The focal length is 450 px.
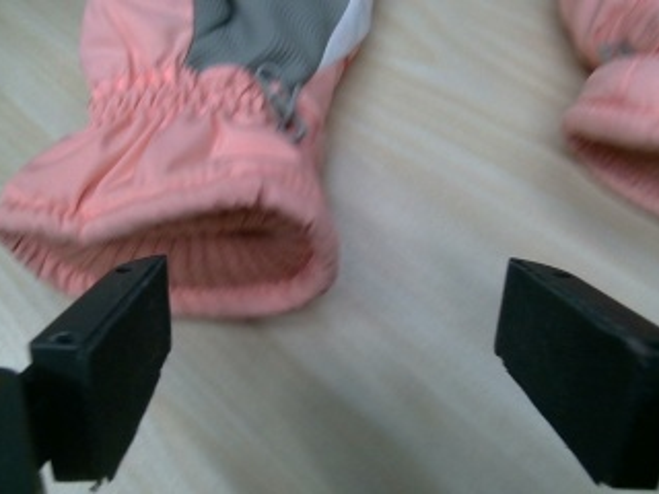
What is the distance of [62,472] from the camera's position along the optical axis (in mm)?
62

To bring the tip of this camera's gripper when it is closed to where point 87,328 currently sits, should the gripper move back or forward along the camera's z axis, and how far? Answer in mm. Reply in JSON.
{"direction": "back", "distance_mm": 50}

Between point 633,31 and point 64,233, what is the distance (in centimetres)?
19.1

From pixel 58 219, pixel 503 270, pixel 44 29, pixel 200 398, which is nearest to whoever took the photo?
pixel 58 219

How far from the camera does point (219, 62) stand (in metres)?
0.14

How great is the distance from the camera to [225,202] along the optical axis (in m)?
0.11

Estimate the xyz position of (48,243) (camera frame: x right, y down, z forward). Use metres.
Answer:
(-0.081, -0.001, 0.122)

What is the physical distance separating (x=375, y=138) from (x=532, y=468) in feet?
0.39

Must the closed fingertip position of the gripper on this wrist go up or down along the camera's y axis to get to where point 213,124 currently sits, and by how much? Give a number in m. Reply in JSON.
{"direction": "up", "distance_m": 0.042}

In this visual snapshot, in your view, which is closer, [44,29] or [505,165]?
[505,165]

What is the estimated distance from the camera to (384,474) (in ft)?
0.41

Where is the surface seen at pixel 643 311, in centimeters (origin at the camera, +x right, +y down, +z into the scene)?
(9.8, 2.0, 14.9)

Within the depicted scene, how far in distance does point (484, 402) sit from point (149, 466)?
0.10 m

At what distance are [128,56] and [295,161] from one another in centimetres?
7.0

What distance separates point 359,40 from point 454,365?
0.13m

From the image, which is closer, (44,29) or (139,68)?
(139,68)

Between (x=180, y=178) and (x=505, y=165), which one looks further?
(x=505, y=165)

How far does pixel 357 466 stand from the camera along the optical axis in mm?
127

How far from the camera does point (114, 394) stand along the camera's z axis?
2.61 inches

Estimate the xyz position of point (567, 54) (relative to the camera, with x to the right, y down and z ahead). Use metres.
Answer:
(0.100, -0.081, 0.197)

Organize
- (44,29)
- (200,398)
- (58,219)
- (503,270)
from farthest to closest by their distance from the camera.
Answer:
(44,29), (503,270), (200,398), (58,219)

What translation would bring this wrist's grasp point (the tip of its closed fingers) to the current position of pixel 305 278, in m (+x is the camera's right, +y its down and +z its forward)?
(-0.006, 0.003, 0.024)

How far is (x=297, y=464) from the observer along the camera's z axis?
0.414 ft

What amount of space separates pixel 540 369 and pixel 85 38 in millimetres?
167

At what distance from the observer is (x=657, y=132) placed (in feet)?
0.44

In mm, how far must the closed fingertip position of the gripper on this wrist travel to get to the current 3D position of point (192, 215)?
37

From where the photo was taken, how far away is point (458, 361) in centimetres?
14.0
